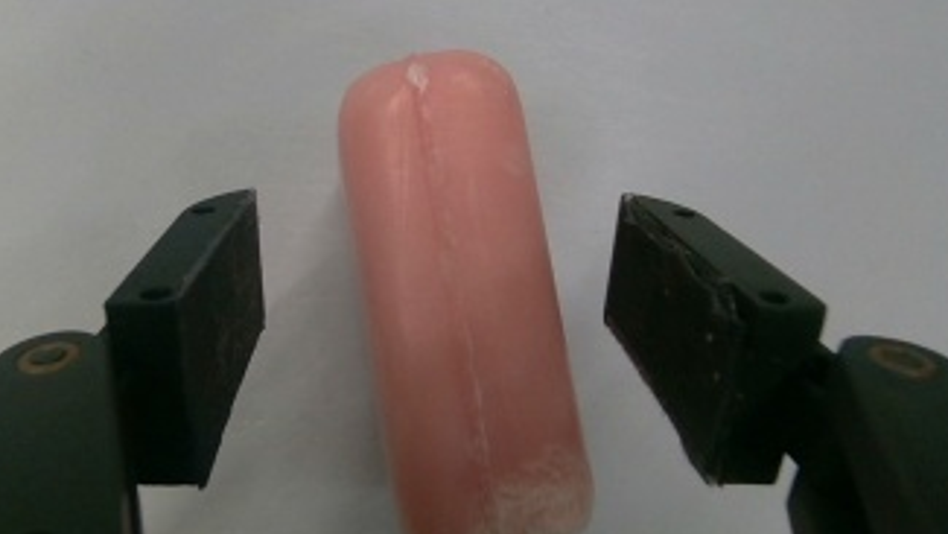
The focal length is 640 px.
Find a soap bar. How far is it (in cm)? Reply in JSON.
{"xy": [488, 465], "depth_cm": 8.9}
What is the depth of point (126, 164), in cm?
14.5
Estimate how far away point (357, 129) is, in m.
0.098
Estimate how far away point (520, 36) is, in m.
0.154
